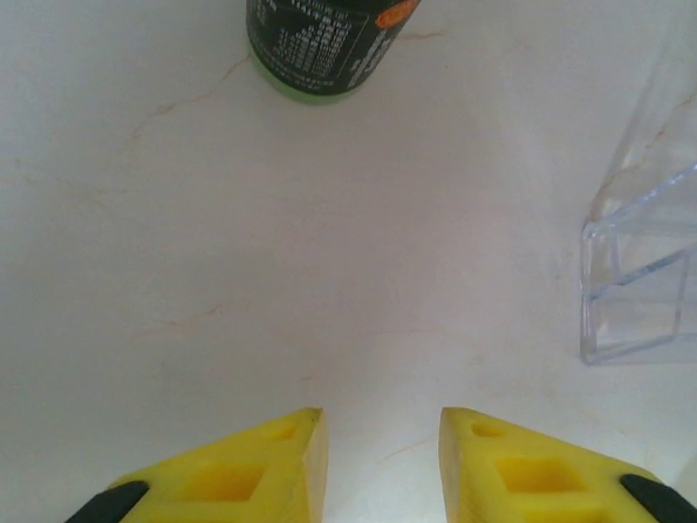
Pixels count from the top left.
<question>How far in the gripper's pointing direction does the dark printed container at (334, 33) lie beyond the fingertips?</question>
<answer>That'd be 6.7 centimetres.</answer>
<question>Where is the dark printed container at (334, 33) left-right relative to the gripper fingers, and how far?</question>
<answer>1.3 centimetres left to line up with the dark printed container at (334, 33).</answer>
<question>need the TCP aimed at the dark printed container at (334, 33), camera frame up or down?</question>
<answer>Direction: up.</answer>
